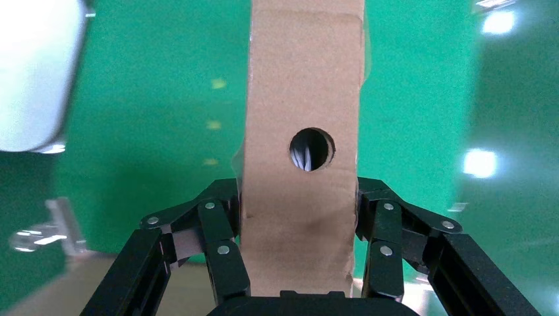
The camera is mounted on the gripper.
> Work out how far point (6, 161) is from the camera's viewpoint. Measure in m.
It's roughly 0.379 m from the lens.
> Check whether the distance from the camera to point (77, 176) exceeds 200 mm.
yes
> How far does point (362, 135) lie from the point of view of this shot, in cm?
44.1 cm from the camera.
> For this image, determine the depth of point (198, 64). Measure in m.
Approximately 0.405 m.
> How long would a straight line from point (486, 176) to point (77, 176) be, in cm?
Approximately 61.6 cm.
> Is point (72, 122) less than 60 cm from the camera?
yes
